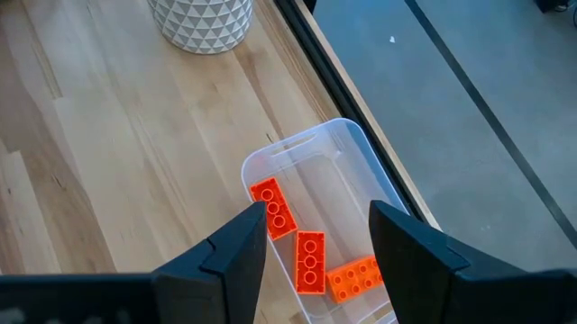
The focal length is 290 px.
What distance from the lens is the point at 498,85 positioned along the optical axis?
1699 mm

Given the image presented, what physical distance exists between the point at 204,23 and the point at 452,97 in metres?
1.613

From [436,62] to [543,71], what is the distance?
0.749m

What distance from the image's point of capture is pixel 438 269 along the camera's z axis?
64 millimetres

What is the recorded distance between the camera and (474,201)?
56.22 inches

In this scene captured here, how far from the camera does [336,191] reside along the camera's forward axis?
1.253 feet

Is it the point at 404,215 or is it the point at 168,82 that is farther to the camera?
the point at 168,82

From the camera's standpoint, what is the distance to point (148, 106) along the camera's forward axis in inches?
14.44

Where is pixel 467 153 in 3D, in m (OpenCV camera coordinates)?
(0.905, -0.046, 1.509)

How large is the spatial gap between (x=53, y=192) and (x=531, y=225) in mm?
1871

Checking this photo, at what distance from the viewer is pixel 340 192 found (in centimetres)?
38.3

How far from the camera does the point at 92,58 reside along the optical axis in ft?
1.217

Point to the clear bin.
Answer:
(361, 180)

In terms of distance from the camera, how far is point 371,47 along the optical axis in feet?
5.281

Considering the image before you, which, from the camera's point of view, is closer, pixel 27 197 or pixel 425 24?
pixel 27 197

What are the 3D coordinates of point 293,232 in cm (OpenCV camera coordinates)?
(0.0, 8.5, 35.4)

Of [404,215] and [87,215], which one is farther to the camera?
[87,215]

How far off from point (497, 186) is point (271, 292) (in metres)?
1.570
